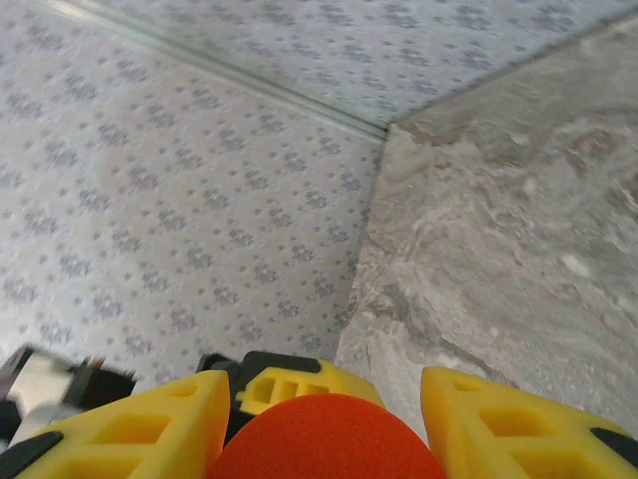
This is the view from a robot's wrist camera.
> Could you check if the cap @ <324, 443> is closer to the camera than 0.2 m? Return a boolean.
True
> distance camera the spot at pixel <623, 205>
In meters, please.
0.346 m
> The spot at pixel <5, 200> is less than 1 m from camera, true? Return a boolean.
True
> What is the distance between the camera and the spot at pixel <528, 143> (meters)?
0.460 m
> Is the spot at pixel <296, 59> nearer the camera than the spot at pixel <142, 395>, or is it the reverse?
The spot at pixel <142, 395>
